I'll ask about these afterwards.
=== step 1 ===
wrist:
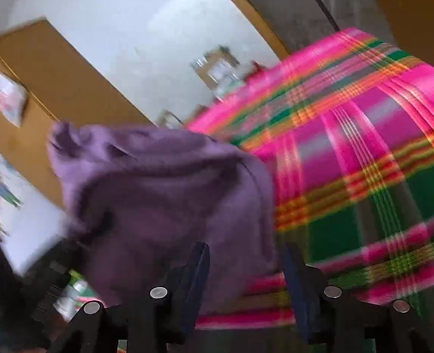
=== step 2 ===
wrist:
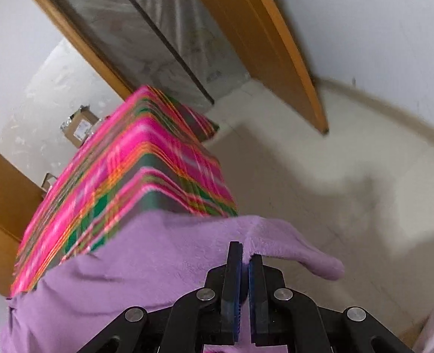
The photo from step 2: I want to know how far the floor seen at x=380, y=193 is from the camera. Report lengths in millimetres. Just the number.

720

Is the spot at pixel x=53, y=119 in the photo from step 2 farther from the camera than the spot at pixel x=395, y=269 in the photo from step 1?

yes

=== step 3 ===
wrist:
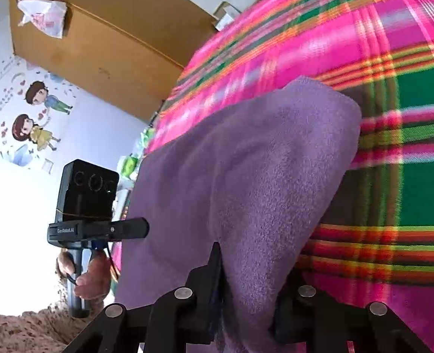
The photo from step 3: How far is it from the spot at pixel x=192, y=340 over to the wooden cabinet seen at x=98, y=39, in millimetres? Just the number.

1433

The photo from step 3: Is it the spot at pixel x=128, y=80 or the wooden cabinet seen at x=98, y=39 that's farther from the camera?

spot at pixel x=128, y=80

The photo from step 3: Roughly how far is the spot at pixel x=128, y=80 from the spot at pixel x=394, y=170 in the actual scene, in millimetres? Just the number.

1568

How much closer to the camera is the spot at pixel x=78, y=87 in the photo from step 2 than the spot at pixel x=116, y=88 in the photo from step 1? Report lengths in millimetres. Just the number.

242

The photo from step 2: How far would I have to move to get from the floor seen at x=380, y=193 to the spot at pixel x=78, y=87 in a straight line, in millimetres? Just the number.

1713

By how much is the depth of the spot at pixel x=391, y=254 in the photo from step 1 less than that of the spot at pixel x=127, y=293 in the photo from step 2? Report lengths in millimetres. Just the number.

45

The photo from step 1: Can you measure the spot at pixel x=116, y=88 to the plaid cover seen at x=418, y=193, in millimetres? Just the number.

1723

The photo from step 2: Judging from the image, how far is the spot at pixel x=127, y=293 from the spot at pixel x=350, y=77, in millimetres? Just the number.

1248

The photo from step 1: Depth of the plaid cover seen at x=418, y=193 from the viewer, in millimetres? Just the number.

106

